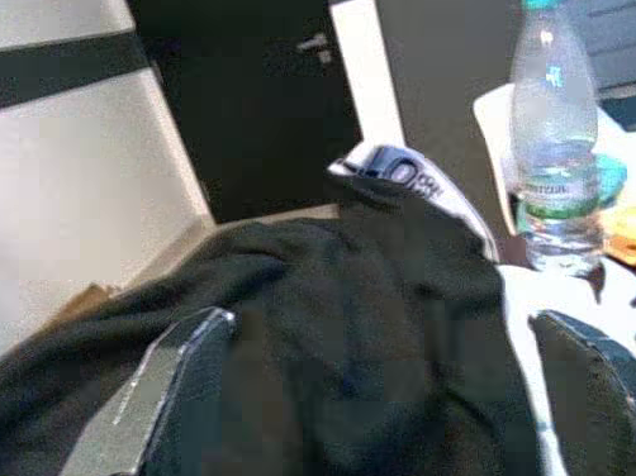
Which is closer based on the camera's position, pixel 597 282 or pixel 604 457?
pixel 604 457

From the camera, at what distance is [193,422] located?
8.7 centimetres

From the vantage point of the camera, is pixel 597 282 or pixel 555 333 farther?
pixel 597 282

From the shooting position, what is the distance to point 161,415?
7.6 centimetres

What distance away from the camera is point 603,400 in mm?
78

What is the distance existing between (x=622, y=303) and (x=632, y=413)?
0.337 meters

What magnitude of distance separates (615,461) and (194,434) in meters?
0.067

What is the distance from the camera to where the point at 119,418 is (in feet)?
0.251

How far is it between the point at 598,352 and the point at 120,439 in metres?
0.075

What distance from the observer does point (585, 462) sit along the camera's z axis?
83 mm

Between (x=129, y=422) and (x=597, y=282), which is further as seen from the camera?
(x=597, y=282)

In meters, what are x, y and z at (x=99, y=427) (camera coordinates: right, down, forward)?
(-0.032, 0.027, 0.076)

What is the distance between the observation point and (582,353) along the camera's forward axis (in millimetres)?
87

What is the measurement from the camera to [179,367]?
0.085 metres

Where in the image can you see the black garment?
(343, 374)

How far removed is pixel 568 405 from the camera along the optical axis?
3.60 inches

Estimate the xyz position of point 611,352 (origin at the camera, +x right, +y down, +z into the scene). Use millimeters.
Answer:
(49, 19, 82)
